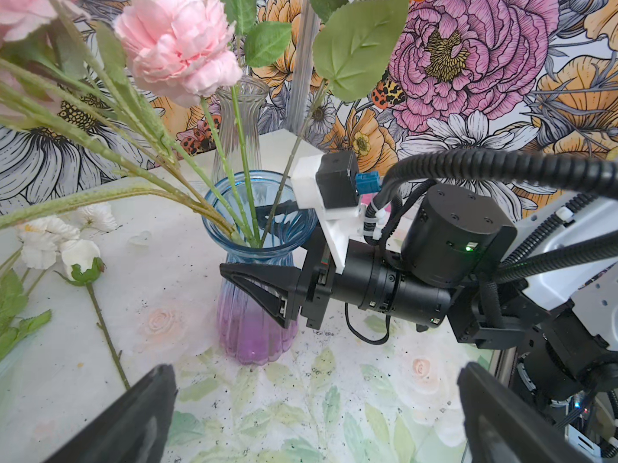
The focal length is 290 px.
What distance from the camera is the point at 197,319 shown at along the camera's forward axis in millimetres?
420

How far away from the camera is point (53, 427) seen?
1.029ft

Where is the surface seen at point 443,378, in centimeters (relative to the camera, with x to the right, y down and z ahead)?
(19.2, 19.5, 41.9)

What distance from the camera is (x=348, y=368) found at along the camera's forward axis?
0.407m

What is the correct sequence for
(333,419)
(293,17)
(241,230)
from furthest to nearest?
1. (293,17)
2. (333,419)
3. (241,230)

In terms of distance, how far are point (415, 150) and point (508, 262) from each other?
0.559 m

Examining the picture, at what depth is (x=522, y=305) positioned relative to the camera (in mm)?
243

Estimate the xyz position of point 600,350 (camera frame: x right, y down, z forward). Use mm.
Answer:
(326, 123, 322)

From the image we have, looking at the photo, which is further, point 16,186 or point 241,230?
point 16,186

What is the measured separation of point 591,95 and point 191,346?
2.472ft

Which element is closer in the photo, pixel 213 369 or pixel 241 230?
pixel 241 230

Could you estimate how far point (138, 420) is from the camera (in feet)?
0.267

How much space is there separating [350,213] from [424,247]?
6.2 centimetres

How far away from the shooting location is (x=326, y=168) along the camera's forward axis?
0.203m

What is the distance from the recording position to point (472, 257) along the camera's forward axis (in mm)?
209

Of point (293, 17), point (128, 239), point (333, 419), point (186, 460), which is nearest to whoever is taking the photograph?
point (186, 460)

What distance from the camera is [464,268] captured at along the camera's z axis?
0.217m

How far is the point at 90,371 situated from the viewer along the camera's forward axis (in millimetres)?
354

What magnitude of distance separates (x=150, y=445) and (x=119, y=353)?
1.145 feet

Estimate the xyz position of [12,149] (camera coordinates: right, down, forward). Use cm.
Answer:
(-46.7, -12.1, 46.8)

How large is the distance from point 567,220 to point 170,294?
0.470 metres

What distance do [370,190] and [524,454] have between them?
16.0 cm

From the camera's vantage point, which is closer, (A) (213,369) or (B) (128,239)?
(A) (213,369)
